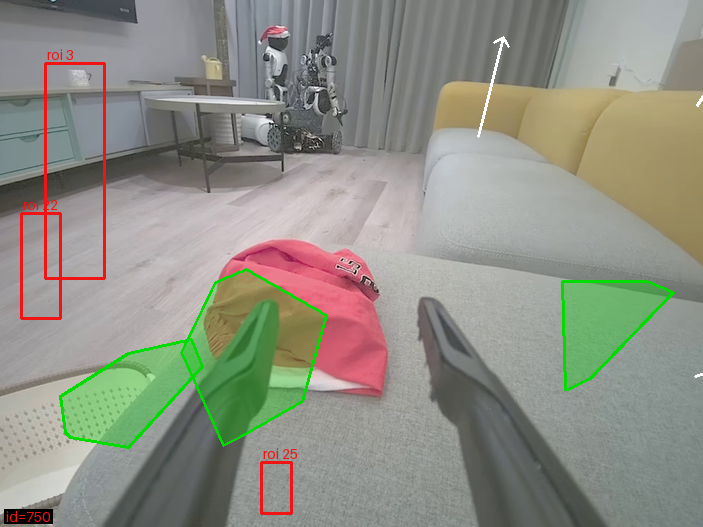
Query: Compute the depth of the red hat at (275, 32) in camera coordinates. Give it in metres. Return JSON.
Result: {"result_m": 3.42}
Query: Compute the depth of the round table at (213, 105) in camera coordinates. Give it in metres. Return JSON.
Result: {"result_m": 1.93}
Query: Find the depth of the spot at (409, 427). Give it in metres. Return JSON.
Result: {"result_m": 0.27}
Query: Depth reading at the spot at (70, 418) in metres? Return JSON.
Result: {"result_m": 0.60}
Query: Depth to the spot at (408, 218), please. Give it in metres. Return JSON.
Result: {"result_m": 1.89}
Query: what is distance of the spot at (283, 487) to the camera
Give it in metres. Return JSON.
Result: {"result_m": 0.23}
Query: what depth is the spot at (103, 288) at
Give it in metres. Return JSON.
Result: {"result_m": 1.09}
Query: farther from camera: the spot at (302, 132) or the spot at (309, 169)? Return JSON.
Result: {"result": "spot at (302, 132)"}
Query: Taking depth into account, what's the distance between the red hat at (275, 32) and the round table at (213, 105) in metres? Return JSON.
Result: {"result_m": 2.01}
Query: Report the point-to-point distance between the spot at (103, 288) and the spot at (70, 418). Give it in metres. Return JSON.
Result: {"result_m": 0.60}
